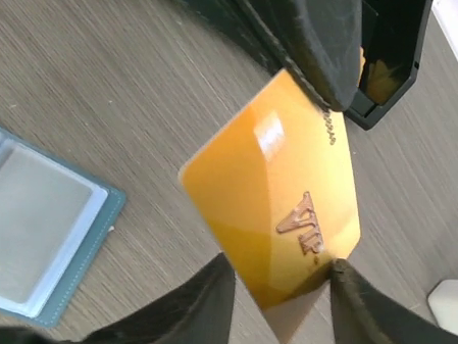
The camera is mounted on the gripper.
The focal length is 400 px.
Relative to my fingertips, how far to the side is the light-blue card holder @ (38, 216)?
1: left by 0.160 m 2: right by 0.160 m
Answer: 1
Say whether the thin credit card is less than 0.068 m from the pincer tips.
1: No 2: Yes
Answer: 2
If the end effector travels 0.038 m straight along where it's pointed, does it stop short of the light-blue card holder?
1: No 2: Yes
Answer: 2
